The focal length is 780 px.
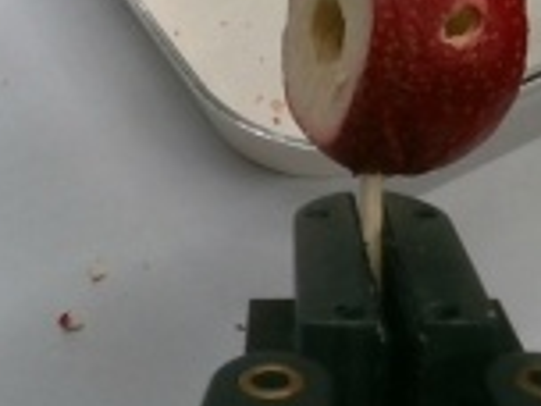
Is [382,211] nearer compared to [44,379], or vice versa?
[382,211]

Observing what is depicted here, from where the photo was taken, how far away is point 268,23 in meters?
0.189

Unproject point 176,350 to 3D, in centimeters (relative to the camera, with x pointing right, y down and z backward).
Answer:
(-1.7, 2.7, -14.1)

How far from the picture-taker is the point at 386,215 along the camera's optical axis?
9.5cm

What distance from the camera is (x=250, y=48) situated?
0.603 ft

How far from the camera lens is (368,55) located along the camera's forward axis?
7.7cm

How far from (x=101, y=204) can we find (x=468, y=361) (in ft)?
0.329

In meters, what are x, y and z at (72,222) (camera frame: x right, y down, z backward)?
(-0.039, 0.004, -0.154)

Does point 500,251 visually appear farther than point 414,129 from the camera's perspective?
Yes

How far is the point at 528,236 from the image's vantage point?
16.7cm

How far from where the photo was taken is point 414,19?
7.5 cm

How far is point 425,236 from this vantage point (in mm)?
89

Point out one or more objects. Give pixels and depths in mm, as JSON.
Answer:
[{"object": "thin wooden skewer", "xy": [371, 222], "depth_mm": 91}]

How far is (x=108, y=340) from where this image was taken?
0.140m

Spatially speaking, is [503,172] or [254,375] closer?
[254,375]

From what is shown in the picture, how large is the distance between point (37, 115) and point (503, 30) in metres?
0.117

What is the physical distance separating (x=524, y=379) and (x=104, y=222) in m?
0.103

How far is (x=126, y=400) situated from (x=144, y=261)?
0.028 metres
